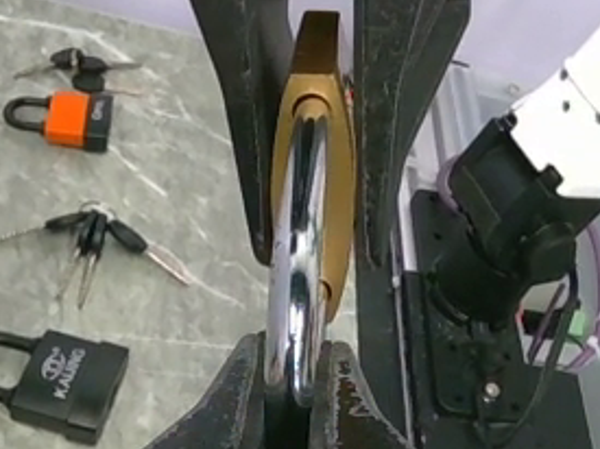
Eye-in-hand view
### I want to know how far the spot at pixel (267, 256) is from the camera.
~198 millimeters

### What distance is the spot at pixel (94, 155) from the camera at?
~608 millimeters

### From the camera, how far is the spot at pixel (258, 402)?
~109 millimeters

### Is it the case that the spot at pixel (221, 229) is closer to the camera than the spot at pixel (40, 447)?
Nope

